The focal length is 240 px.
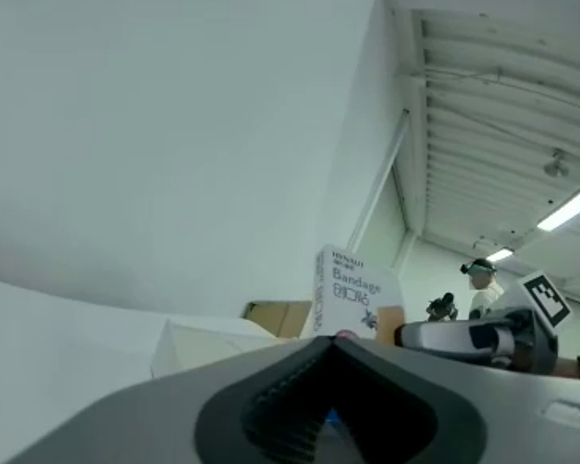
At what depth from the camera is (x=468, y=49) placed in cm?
106.4

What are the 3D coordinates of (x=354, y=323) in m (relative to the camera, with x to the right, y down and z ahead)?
(0.046, 0.069, 0.167)

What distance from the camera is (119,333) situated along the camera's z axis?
0.34 m

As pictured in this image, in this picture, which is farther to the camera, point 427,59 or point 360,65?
point 427,59

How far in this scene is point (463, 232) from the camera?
388.6cm

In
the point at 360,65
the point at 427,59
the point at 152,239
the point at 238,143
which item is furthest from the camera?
the point at 427,59

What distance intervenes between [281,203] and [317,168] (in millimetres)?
259

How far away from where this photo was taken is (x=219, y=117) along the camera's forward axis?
0.59 meters

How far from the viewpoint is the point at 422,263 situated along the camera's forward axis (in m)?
4.53

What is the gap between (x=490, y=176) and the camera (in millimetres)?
2106

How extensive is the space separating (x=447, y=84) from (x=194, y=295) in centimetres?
217.0

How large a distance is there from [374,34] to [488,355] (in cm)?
143.8

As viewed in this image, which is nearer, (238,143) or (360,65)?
(238,143)

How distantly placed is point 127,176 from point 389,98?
5.212 ft

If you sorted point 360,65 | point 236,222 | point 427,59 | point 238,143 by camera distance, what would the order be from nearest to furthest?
point 238,143 < point 236,222 < point 360,65 < point 427,59

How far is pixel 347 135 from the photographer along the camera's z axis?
3.776 ft

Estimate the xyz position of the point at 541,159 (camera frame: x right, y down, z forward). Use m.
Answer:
(2.295, -0.662, 1.416)

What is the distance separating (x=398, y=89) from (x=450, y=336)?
1.89 m

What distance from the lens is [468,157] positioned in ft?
6.81

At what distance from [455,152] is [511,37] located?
1.47m

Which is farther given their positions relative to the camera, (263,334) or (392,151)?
(392,151)

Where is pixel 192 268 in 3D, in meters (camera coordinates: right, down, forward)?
(-0.291, 0.109, 0.704)

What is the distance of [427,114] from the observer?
1.86 metres
